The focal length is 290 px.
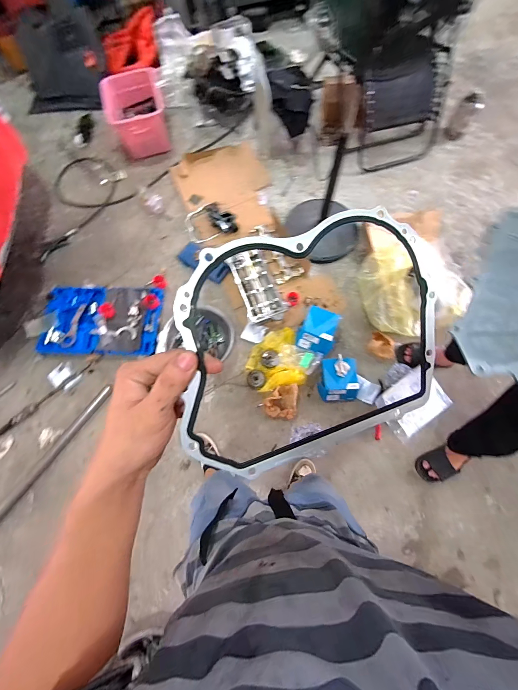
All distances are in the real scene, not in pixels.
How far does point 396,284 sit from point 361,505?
1.18 metres

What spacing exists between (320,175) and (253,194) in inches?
18.39

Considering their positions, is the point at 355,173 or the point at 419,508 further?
the point at 355,173

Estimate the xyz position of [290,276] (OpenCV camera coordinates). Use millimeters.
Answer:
(190, -410, 1732)

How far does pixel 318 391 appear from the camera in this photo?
150.6 cm

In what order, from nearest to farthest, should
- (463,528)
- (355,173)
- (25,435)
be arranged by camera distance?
(463,528), (25,435), (355,173)

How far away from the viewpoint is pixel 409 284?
5.270 ft

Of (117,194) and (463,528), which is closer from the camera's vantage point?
(463,528)

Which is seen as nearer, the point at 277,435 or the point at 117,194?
the point at 277,435

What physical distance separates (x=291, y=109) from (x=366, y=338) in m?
1.54

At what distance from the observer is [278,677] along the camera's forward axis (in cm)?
20.9

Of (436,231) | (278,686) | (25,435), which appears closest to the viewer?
(278,686)

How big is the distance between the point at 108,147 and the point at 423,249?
7.643ft

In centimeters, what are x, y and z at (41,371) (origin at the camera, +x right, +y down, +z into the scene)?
(-122.4, 15.0, 162.8)

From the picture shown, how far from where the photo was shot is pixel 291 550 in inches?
14.59

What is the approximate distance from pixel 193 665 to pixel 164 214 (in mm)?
2165

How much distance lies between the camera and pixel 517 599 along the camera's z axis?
1.24 metres

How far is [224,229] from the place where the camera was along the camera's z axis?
184.7 centimetres

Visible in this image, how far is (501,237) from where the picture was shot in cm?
39.6

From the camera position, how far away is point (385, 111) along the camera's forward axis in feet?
5.96

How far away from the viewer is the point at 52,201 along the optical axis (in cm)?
202.5

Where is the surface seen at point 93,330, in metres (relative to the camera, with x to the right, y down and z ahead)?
(-0.923, -0.080, 1.613)

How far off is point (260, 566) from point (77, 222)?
7.564ft
